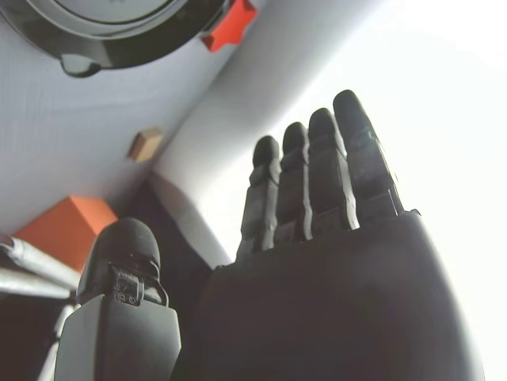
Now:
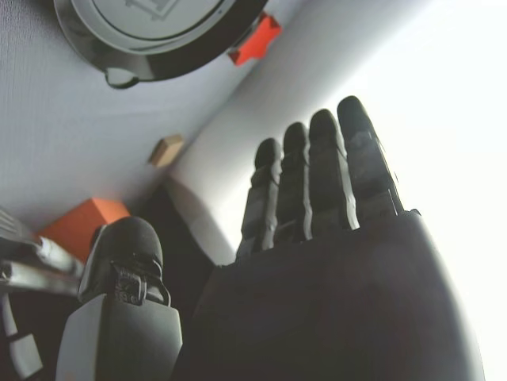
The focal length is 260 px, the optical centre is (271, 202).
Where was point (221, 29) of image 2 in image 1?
[189, 12]
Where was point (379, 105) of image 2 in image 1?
[363, 92]
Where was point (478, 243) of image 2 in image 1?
[467, 231]
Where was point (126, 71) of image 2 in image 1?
[84, 58]
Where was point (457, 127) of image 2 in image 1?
[443, 112]
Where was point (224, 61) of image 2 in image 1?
[197, 47]
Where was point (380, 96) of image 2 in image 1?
[364, 82]
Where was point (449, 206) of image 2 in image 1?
[437, 194]
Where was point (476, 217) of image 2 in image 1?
[464, 205]
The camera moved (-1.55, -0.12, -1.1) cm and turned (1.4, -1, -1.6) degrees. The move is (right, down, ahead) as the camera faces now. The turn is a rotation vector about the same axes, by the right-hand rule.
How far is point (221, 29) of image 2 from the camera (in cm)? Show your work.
Match in image 1: (189, 12)
Lens distortion: small
With the camera's turn undone = (189, 12) rotated by (-1.4, 1, 1.6) degrees = (200, 20)
Parallax in x = 200 - 221 = -21 px
Pixels from centre = 200 - 271 = -71 px
Depth = (focal length * move right - pixels from centre * move ahead) / parallax = (260 * (-1.55) - (-71) * (-1.1)) / (-21) = (-403 - 78.1) / (-21) = -481.1 / (-21) = 22.9 cm
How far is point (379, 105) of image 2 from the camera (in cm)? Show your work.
Match in image 1: (363, 92)
Lens distortion: small
With the camera's turn undone = (363, 92) rotated by (-1.4, 1, 1.6) degrees = (370, 101)
Parallax in x = 370 - 379 = -9 px, too small to triangulate
Depth ≈ 32.7 cm
